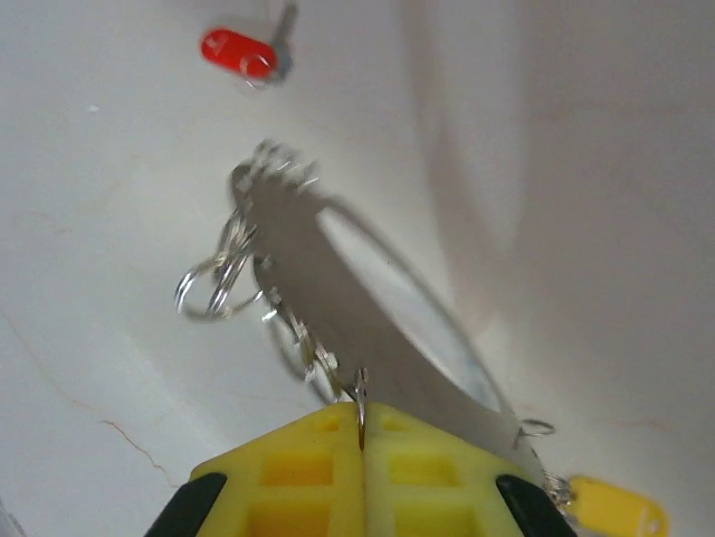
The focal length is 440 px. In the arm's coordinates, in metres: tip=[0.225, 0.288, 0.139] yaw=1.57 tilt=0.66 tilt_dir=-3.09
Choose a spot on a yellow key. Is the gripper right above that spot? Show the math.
Yellow key: pixel (611, 511)
Where the gripper would land: (369, 385)
Offset right in the image ≈ 0.112 m
Offset up in the image ≈ -0.056 m
Image right, in the arm's axes = (cos(yaw), sin(yaw)) = (cos(1.57), sin(1.57)) = (0.001, 1.000)
Image up, in the arm's axes = (-sin(yaw), cos(yaw)) = (-1.000, 0.001)
Move = offset right × image right + offset up × image up = 0.112 × (0.001, 1.000) + (-0.056) × (-1.000, 0.001) = (0.056, 0.112) m
New position = tip + move = (0.225, 0.288) + (0.056, 0.112) = (0.281, 0.400) m
Length of the move = √(0.056² + 0.112²) = 0.125 m
Lined up (within 0.02 m)? 0.125 ≥ 0.02, so no
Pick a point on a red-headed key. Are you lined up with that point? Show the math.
Red-headed key: pixel (241, 55)
Where the gripper would land: (369, 385)
Offset right in the image ≈ -0.073 m
Offset up in the image ≈ 0.181 m
Image right, in the arm's axes = (cos(yaw), sin(yaw)) = (cos(1.57), sin(1.57)) = (0.001, 1.000)
Image up, in the arm's axes = (-sin(yaw), cos(yaw)) = (-1.000, 0.001)
Move = offset right × image right + offset up × image up = -0.073 × (0.001, 1.000) + 0.181 × (-1.000, 0.001) = (-0.181, -0.073) m
New position = tip + move = (0.225, 0.288) + (-0.181, -0.073) = (0.044, 0.215) m
Length of the move = √((-0.181)² + (-0.073)²) = 0.195 m
Lined up (within 0.02 m)? 0.195 ≥ 0.02, so no
